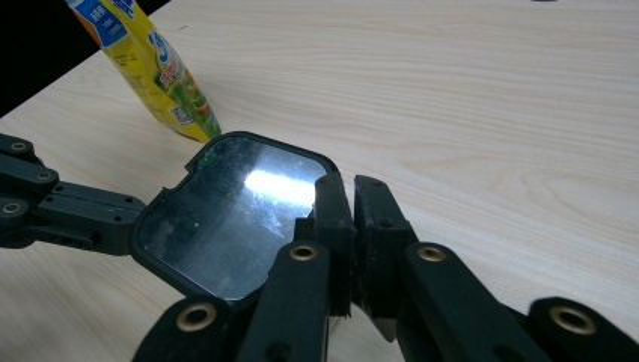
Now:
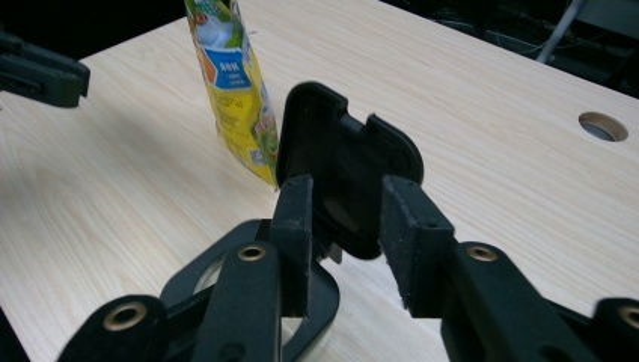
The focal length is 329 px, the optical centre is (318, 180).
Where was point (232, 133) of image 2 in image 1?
[148, 97]
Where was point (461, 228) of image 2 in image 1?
[410, 123]
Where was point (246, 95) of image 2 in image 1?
[133, 44]
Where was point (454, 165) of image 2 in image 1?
[394, 71]
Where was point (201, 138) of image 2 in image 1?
[142, 127]
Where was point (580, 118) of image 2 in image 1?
out of view
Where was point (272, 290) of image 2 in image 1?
on the gripper
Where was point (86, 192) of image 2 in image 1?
hidden
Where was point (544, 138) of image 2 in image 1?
[485, 19]
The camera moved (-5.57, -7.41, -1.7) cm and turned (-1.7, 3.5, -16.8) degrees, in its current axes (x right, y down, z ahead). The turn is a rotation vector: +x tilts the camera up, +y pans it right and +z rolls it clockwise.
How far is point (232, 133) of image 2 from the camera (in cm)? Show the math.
Match in image 1: (148, 97)
Lens distortion: small
With the camera's turn undone = (148, 97) rotated by (1.7, -3.5, 16.8) degrees = (155, 33)
Shift in y = 33 − 133 = -100 px
Pixels from centre = 33 − 180 = -147 px
Depth = (focal length × move down − pixels from centre × move ahead) / shift = (329 × (-7.41) − (-147) × (-1.7)) / (-100) = (-2437.89 − 249.9) / (-100) = -2687.79 / (-100) = 26.9 cm
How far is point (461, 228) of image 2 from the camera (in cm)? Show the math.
Match in image 1: (410, 123)
Lens distortion: small
With the camera's turn undone = (410, 123) rotated by (1.7, -3.5, 16.8) degrees = (403, 140)
Shift in y = 140 − 228 = -88 px
Pixels from centre = 140 − 180 = -40 px
Depth = (focal length × move down − pixels from centre × move ahead) / shift = (329 × (-7.41) − (-40) × (-1.7)) / (-88) = (-2437.89 − 68) / (-88) = -2505.89 / (-88) = 28.5 cm
